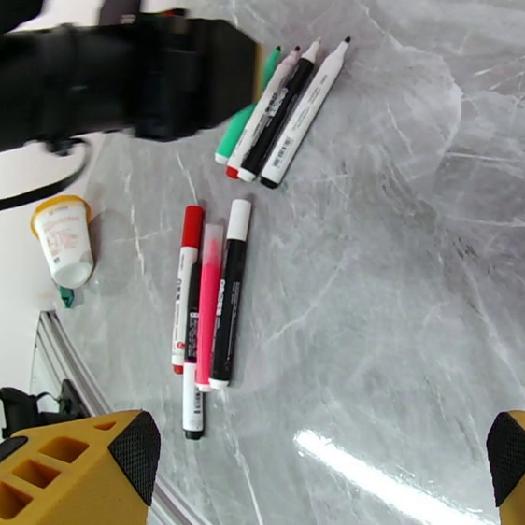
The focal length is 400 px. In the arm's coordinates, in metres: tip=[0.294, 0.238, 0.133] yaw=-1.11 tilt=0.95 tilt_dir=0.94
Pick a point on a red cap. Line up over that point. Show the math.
Red cap: at (192, 215)
Going straight down, the gripper lands at: (455, 399)
Offset right in the image: about -0.208 m
Offset up in the image: about 0.149 m
Image right, in the arm's axes = (cos(yaw), sin(yaw)) = (cos(-1.11), sin(-1.11)) = (0.445, -0.896)
Image up, in the arm's axes = (-sin(yaw), cos(yaw)) = (0.896, 0.445)
Move = offset right * image right + offset up * image up = -0.208 * (0.445, -0.896) + 0.149 * (0.896, 0.445) = (0.041, 0.253) m
Goal = tip + move = (0.294, 0.238) + (0.041, 0.253) = (0.335, 0.491) m
Length of the move = sqrt(0.041^2 + 0.253^2) = 0.256 m
Already lined up (within 0.02 m)? 0.256 >= 0.02, so no
